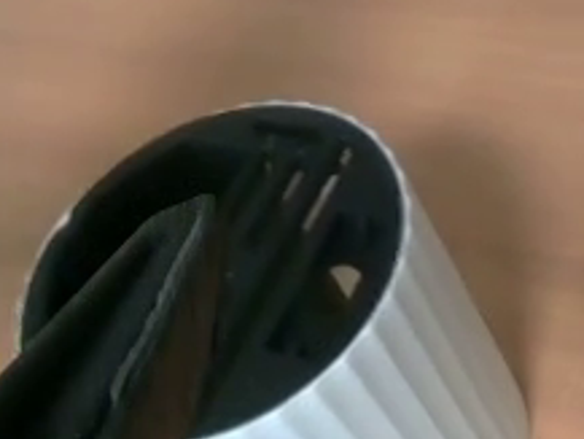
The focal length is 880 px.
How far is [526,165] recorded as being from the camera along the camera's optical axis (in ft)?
1.826

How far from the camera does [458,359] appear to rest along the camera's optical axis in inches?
13.16

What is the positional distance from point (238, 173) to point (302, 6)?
47.1cm

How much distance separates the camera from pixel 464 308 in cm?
34.3

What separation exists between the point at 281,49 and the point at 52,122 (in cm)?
20.4

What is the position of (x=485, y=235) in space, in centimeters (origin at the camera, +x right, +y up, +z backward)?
(12.0, -1.0, -53.0)

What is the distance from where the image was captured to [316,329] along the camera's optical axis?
29.0 centimetres

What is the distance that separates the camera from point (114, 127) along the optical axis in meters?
0.762

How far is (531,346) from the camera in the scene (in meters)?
0.467

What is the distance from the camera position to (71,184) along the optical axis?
0.727 metres

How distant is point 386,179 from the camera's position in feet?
1.023

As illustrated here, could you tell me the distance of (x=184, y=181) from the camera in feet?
1.182

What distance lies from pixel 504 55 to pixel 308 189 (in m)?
0.368

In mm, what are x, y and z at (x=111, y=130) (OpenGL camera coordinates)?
(-137, 70, -761)

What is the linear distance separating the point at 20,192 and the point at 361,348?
522mm

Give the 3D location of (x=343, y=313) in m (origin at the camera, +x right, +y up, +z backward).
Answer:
(0.018, -0.031, -0.294)
